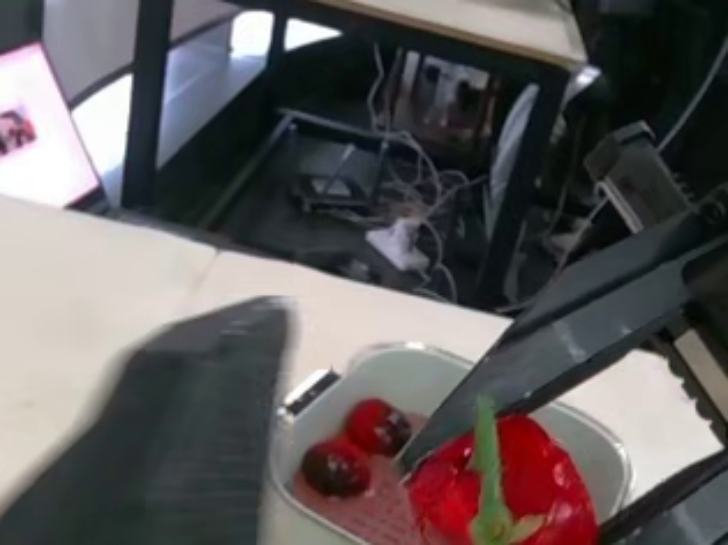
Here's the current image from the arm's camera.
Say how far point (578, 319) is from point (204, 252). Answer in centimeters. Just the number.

55.2

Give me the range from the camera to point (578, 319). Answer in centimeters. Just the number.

13.9

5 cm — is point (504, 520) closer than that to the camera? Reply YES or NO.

NO

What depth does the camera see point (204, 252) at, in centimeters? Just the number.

67.1

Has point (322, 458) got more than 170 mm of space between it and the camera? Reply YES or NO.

YES

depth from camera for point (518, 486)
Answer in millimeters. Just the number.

120

